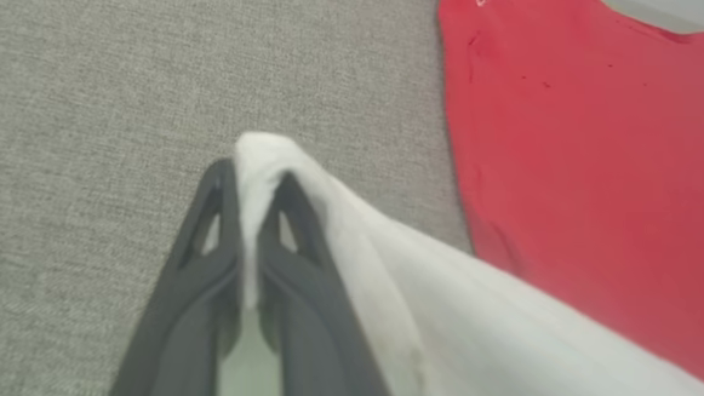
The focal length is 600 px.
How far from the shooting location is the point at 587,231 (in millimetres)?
226

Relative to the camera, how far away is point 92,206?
159 mm

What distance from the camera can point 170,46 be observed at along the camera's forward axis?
21.1 centimetres

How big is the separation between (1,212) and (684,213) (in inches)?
9.82

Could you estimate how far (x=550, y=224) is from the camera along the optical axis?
21.9 centimetres

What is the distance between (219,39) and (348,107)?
57mm

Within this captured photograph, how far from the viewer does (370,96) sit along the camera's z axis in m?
0.23

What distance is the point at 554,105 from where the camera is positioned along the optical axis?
274 millimetres

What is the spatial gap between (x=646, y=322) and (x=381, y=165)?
3.87 inches

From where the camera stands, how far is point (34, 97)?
17.4 centimetres

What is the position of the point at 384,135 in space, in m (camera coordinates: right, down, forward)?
(0.011, -0.023, 0.221)

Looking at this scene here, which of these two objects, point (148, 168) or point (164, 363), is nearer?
point (164, 363)

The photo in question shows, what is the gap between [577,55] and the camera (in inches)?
12.35

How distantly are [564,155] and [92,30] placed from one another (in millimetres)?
191

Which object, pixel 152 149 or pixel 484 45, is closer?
pixel 152 149

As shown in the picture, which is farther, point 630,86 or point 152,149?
point 630,86

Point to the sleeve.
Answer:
[528, 394]

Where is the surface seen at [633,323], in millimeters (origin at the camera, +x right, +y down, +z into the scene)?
(88, 39, 205)
